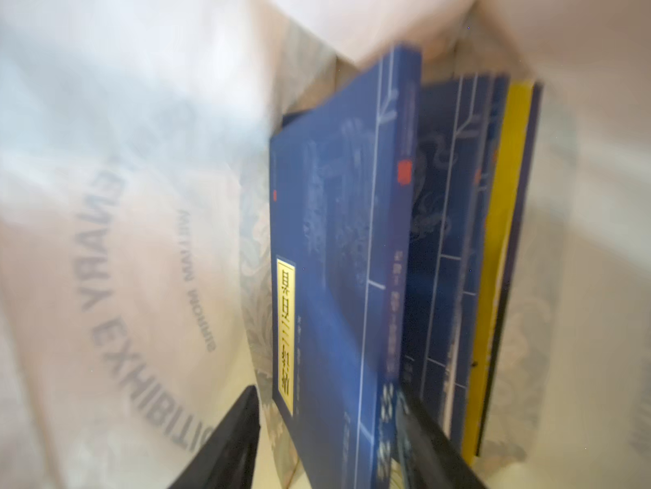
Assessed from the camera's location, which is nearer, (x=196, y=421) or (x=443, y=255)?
(x=443, y=255)

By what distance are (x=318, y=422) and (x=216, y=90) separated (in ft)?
0.493

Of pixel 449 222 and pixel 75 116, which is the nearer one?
pixel 75 116

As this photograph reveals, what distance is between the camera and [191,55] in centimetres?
10.4

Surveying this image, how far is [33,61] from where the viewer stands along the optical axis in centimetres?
7.5

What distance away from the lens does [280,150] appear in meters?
0.162

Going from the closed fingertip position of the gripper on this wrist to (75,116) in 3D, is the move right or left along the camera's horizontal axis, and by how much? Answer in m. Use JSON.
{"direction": "left", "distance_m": 0.079}

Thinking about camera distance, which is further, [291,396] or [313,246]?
[291,396]

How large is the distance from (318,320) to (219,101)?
0.106 metres

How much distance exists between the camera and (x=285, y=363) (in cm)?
17.4

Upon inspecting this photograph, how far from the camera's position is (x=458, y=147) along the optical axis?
0.111 metres

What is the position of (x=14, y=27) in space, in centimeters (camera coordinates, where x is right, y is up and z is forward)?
(-7.8, 5.1, 7.0)

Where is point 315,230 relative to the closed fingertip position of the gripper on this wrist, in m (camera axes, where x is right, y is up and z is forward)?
(-0.007, 0.057, 0.035)

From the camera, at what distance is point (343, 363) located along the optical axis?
109mm

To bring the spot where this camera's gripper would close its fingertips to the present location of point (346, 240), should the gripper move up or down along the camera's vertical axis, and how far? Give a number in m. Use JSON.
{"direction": "up", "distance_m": 0.052}

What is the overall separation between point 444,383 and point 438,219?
0.224ft

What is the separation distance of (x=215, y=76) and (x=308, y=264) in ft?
0.288

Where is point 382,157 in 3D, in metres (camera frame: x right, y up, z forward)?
(0.018, 0.026, 0.086)

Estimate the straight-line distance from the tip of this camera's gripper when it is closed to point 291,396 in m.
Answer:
0.080

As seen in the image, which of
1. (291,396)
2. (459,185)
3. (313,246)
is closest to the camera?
(459,185)

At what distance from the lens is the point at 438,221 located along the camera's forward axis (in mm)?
120

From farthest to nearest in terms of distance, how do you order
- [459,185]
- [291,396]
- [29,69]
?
[291,396]
[459,185]
[29,69]

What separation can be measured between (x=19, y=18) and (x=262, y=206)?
0.126 m

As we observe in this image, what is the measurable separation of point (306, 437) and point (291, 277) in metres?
0.079

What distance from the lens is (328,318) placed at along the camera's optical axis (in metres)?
0.121

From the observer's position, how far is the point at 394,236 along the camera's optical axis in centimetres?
8.5

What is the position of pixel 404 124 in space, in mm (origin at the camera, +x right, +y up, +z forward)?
(23, 33, 81)
